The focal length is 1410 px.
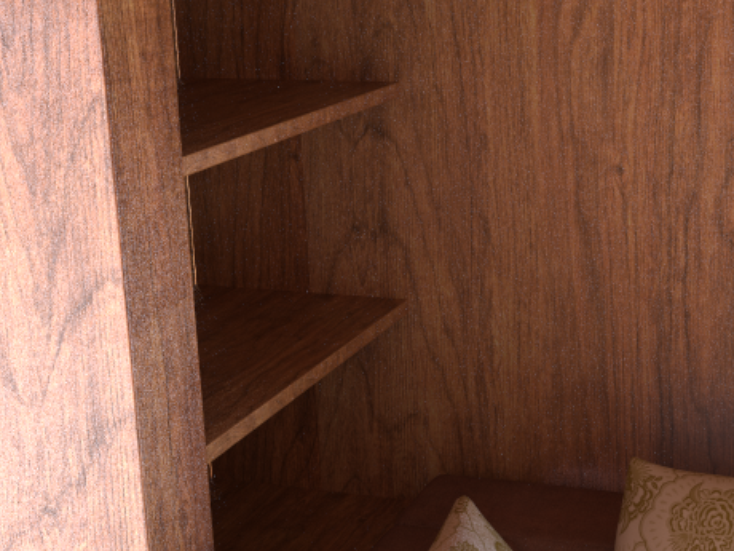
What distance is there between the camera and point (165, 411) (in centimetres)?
176

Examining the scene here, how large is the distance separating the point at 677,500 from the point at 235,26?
1100 millimetres

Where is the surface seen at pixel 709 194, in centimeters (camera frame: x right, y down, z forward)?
(54, -13, 221)

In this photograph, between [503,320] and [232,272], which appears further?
[232,272]

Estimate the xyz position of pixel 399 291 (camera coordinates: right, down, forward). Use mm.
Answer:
(58, 28, 2472)

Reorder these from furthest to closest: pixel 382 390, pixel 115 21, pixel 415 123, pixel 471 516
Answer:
pixel 382 390 > pixel 415 123 > pixel 471 516 > pixel 115 21

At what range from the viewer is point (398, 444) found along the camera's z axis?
255 centimetres

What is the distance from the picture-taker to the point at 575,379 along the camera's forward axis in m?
2.38

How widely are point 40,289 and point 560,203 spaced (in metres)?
0.93

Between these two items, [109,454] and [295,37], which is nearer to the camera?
[109,454]

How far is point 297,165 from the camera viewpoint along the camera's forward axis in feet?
8.16

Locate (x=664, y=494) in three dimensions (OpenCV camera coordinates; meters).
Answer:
(0.44, 0.33, 2.08)

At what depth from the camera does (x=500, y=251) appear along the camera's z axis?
93.5 inches

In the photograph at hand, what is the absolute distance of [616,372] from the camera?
2.35 meters

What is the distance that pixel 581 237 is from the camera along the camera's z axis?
231 cm

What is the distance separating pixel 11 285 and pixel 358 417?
967 millimetres

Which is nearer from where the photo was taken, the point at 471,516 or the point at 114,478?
the point at 114,478

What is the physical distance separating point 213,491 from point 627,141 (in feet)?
3.36

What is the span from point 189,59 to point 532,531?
1.01 meters

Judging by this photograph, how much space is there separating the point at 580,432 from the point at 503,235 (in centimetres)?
36

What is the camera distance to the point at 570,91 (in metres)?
2.25

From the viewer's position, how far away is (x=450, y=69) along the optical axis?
2.33 meters

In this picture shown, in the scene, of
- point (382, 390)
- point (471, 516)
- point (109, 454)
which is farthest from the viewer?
point (382, 390)
